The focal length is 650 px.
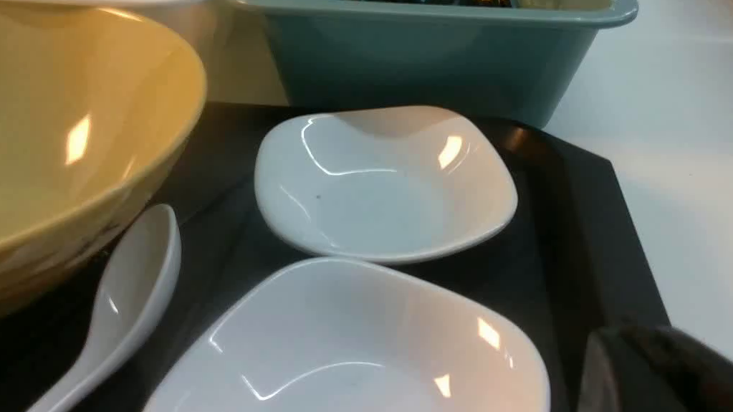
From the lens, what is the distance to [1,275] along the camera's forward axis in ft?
0.72

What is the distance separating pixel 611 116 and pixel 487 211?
0.17 meters

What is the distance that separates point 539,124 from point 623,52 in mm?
142

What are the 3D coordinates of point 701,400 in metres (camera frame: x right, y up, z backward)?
(0.046, -0.027, -0.087)

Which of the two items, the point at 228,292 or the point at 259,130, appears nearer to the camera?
the point at 228,292

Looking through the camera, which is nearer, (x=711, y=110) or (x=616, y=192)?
(x=616, y=192)

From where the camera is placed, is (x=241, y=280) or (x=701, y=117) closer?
(x=241, y=280)

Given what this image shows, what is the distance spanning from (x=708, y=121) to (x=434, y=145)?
0.20 meters

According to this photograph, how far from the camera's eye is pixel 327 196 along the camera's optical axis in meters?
0.35

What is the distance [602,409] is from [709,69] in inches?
18.89

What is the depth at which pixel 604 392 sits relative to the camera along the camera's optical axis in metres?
0.09

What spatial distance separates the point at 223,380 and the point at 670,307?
0.674ft

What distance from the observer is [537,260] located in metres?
0.32

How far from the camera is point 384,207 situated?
348 mm

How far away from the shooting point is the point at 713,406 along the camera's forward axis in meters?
0.08

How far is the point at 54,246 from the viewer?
0.23 metres

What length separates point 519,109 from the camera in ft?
1.35

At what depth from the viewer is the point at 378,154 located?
37.6cm

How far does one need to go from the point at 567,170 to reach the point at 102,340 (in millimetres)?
234

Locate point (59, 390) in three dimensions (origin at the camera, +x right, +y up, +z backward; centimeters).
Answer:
(-11.4, -6.9, -25.0)

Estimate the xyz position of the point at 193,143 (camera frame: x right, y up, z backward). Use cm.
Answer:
(-10.5, 3.8, -39.9)
